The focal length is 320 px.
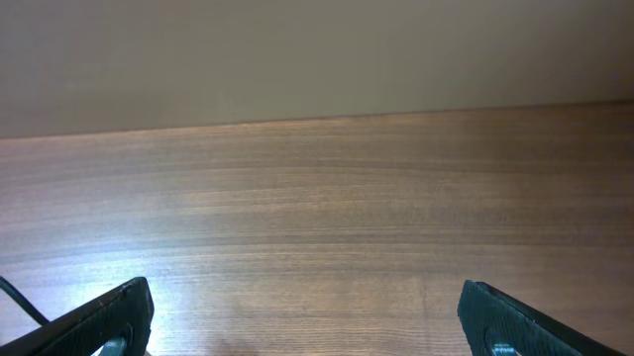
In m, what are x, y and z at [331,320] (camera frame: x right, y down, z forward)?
(0.022, 0.187, 0.415)

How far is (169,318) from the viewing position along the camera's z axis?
0.427 metres

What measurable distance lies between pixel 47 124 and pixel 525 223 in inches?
31.94

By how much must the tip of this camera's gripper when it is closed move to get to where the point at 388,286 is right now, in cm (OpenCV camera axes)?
(10.1, 11.3, 33.7)

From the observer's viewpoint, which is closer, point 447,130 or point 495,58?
point 495,58

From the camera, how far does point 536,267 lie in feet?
1.422

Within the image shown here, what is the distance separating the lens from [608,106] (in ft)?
1.852

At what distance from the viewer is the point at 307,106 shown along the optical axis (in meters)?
0.557

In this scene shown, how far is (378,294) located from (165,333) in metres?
0.285

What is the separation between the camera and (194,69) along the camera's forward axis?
0.479 meters

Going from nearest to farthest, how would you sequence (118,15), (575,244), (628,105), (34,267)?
1. (118,15)
2. (575,244)
3. (34,267)
4. (628,105)

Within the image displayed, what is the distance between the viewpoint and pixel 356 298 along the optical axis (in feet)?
1.401

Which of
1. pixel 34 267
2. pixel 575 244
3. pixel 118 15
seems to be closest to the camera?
pixel 118 15

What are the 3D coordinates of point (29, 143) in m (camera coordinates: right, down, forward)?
(-0.533, -0.062, 0.596)

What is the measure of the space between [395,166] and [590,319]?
0.316 metres

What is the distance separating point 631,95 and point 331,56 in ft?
1.776

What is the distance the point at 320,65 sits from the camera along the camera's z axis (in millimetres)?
482

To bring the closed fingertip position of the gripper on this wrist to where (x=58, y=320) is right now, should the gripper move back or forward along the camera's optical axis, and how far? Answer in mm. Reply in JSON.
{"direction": "back", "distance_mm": 29}

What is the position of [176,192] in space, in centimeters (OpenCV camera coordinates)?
(-22.5, 2.5, 52.5)

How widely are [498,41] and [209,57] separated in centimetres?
41.4

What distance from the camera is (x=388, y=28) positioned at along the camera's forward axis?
429 millimetres

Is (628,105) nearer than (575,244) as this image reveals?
No

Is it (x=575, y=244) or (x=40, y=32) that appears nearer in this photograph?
(x=40, y=32)

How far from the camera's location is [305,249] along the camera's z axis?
0.464 m

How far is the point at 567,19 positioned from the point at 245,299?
575 millimetres

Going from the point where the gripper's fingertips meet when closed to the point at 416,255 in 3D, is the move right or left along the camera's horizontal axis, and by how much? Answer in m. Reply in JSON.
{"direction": "right", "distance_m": 0.144}

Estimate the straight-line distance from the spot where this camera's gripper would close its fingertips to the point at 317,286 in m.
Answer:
0.361
